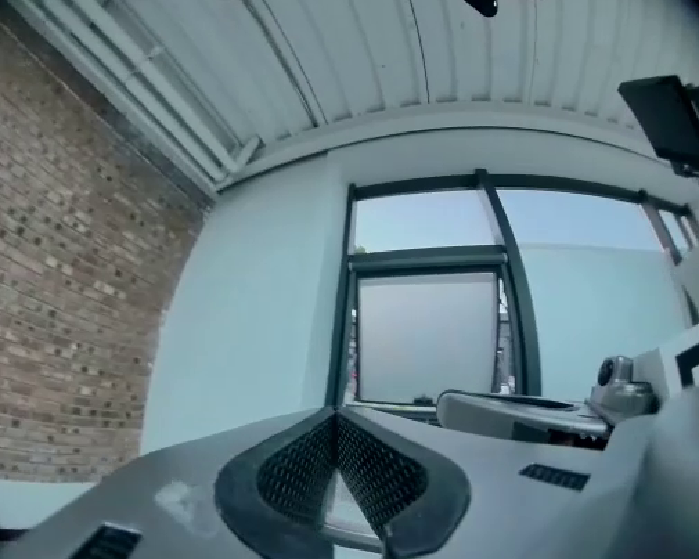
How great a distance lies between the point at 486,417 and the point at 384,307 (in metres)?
1.123

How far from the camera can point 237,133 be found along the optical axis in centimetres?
135.8

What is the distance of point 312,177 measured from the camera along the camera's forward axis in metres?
1.261

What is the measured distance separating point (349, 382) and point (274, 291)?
585 millimetres

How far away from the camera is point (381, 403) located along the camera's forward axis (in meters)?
1.138

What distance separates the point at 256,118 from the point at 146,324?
5.249 feet

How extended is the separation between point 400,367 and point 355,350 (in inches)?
11.32

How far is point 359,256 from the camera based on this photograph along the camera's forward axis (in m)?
1.180

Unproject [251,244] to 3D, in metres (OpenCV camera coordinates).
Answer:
(-0.556, -0.212, 1.123)

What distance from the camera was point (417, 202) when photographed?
1.416 m

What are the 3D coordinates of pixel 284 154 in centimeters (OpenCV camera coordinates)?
(-44.6, -91.0, 136.8)

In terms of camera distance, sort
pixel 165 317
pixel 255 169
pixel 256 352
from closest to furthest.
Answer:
pixel 256 352 < pixel 165 317 < pixel 255 169

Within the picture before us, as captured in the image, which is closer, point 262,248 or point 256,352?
point 256,352

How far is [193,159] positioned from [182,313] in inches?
41.42

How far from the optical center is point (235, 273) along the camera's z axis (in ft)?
3.433

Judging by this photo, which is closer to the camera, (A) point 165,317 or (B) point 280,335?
(B) point 280,335

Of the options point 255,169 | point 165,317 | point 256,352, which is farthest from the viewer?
point 255,169

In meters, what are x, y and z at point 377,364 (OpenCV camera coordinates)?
(0.172, 0.505, 1.182)

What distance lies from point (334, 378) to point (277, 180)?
4.385 feet

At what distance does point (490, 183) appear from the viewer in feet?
3.904

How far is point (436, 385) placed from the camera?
1083 mm

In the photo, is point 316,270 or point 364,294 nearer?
point 316,270

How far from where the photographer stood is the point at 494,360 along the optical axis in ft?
3.208
